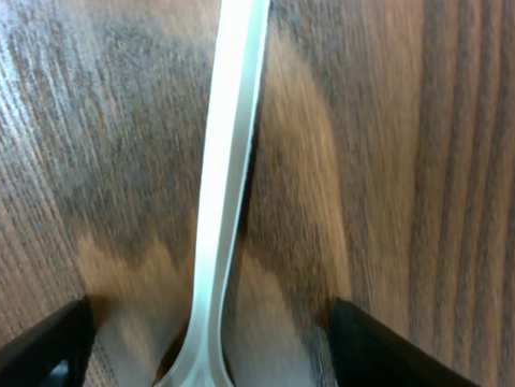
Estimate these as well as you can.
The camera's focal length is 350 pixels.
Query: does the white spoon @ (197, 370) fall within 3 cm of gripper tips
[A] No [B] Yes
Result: B
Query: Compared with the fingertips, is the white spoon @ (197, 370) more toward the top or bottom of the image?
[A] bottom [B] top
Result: A
